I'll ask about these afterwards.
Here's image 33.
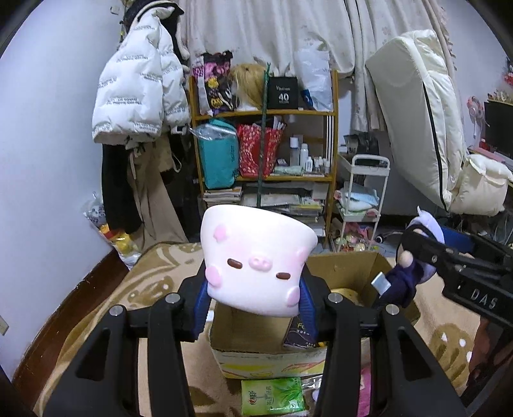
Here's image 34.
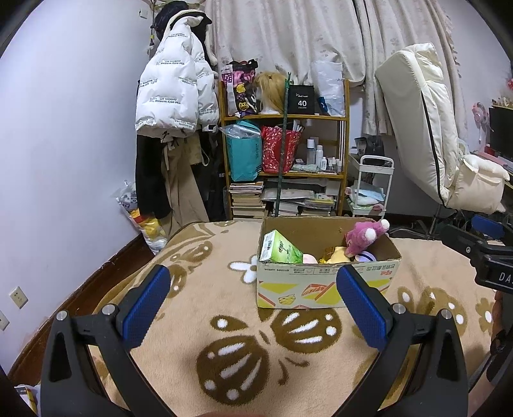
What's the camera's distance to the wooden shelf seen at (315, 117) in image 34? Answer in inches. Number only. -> 35.8
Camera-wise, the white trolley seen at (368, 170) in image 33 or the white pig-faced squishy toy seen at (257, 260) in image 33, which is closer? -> white pig-faced squishy toy
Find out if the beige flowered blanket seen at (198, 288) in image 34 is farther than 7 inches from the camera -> yes
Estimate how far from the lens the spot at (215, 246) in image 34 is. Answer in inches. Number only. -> 19.6
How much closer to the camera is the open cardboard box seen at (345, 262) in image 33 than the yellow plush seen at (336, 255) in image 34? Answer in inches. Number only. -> 3.4
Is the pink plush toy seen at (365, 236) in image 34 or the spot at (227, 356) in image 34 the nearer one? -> spot at (227, 356) in image 34
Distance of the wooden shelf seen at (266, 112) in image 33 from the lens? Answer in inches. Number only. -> 31.6
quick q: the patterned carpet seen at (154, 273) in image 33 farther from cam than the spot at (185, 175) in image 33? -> no
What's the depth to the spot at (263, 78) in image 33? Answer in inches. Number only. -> 30.5
